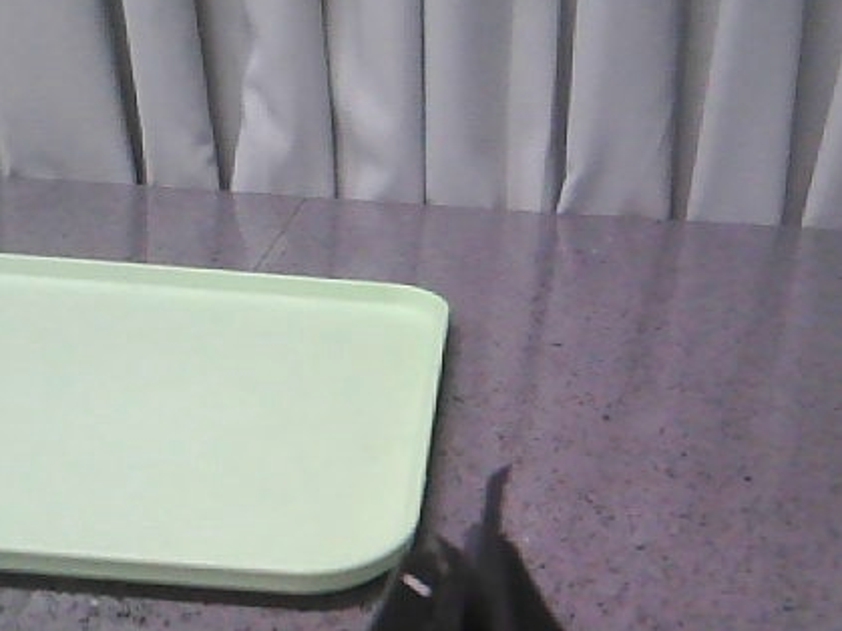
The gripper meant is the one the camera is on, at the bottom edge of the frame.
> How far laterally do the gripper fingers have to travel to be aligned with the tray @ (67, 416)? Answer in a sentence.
The side offset from the fingertips to the tray works out to 6 inches to the left.
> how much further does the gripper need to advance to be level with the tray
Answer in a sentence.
The remaining forward travel before the fingers are even with the tray is 10 inches.
